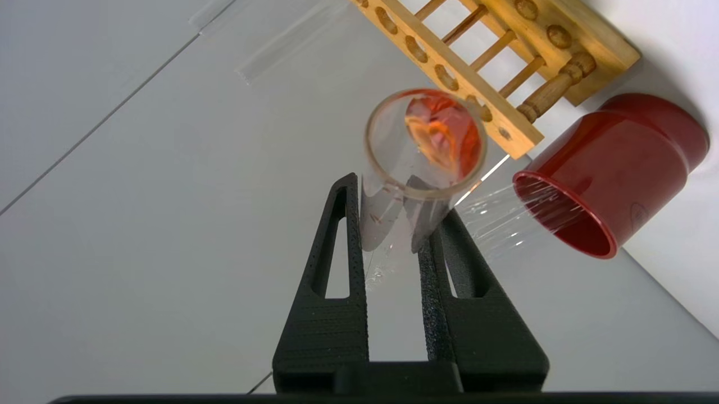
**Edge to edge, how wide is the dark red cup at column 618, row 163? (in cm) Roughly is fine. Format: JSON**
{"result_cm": 8}

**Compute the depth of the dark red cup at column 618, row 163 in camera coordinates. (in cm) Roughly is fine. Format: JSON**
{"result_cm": 22}

